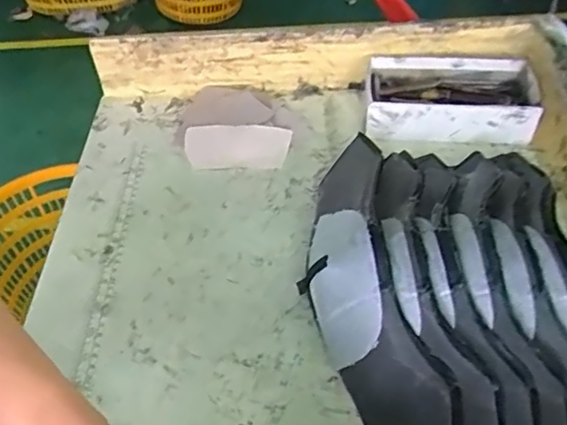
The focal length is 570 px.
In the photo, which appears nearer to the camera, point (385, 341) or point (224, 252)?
point (385, 341)

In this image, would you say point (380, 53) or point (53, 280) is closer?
point (53, 280)

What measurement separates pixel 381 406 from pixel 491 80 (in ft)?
1.414

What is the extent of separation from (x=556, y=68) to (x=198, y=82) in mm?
415

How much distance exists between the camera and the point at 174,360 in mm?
479

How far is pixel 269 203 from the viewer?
60.2 centimetres

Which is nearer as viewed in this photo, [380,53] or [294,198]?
[294,198]

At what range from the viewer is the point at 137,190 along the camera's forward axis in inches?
24.34

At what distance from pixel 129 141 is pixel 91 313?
24.1 cm

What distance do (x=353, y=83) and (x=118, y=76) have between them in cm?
29.8

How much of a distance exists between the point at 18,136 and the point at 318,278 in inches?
73.05

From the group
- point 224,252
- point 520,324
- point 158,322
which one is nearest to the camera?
point 520,324

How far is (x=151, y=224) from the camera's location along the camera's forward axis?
1.924 ft

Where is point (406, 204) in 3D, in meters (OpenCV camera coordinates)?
(0.116, -0.008, 0.541)

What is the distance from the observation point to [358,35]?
68.1 cm

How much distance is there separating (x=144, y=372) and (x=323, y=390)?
0.490ft

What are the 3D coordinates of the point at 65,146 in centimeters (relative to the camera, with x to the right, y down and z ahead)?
(-75.0, -22.9, 197.1)

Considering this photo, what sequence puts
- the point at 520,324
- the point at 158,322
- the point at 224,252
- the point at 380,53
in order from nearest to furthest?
the point at 520,324
the point at 158,322
the point at 224,252
the point at 380,53

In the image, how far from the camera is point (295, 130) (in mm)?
670

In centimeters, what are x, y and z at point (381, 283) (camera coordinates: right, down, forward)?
(8.0, 5.8, 46.6)

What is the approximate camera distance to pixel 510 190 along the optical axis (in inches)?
21.80

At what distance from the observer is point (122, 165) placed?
646 millimetres

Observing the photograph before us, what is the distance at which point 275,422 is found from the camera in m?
0.442
